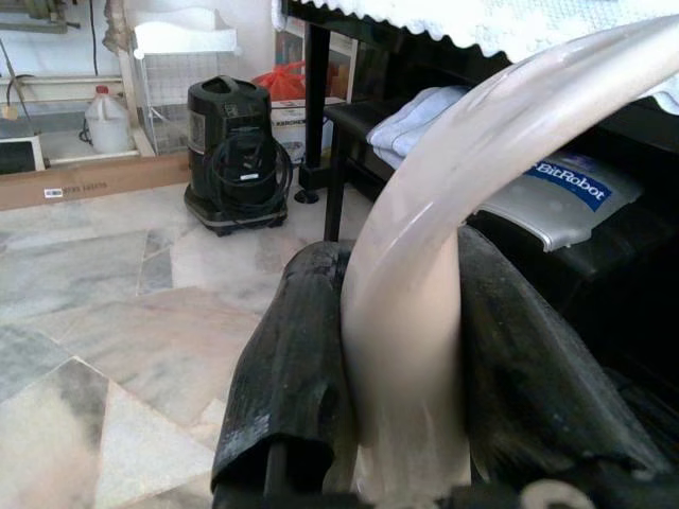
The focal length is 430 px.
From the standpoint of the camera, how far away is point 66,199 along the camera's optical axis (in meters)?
1.363

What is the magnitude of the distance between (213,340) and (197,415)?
0.183 metres

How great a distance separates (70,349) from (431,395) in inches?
41.98

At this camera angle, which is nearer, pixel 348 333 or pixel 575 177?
pixel 348 333

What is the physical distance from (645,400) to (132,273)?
1163mm

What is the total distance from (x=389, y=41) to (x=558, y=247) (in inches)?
21.14

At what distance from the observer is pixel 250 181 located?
120.8cm

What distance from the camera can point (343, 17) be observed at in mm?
973

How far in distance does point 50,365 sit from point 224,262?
0.468 m

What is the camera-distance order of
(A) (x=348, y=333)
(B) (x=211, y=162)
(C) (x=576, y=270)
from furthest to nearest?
(B) (x=211, y=162)
(C) (x=576, y=270)
(A) (x=348, y=333)

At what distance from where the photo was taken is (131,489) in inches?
28.68

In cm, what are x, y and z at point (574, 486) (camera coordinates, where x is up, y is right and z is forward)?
(-4.2, 4.2, 7.6)

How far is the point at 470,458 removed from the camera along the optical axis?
67 mm

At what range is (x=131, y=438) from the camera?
2.608ft

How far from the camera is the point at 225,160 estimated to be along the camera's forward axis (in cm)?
115.3

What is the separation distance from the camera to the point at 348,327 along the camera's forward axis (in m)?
0.066

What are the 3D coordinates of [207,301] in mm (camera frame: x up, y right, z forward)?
(-133, -333, 1080)

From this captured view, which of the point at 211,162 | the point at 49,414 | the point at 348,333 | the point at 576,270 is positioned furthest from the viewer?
the point at 211,162

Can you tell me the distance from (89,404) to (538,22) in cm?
102.3

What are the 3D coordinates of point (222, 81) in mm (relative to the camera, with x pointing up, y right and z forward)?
(482, -337, 1232)

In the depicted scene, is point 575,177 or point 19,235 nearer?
point 575,177

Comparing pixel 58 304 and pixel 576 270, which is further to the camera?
pixel 58 304

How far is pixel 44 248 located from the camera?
1175mm
